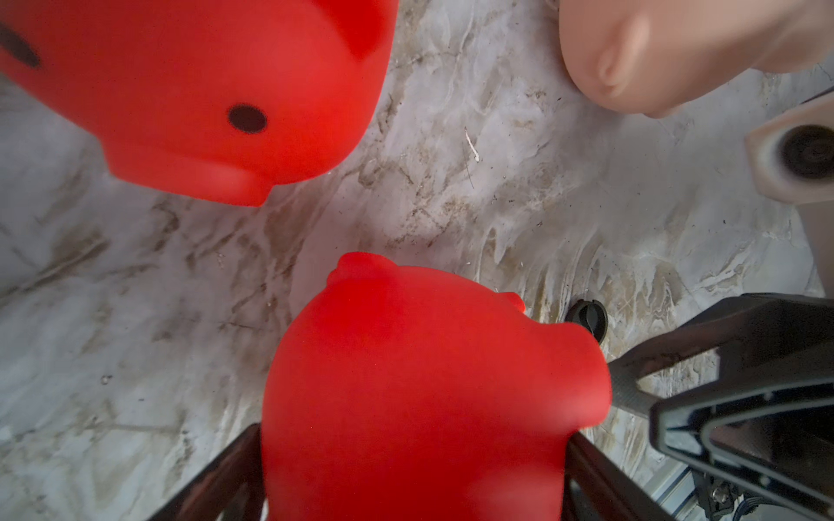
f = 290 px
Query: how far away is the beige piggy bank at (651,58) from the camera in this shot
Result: That's 133 millimetres.
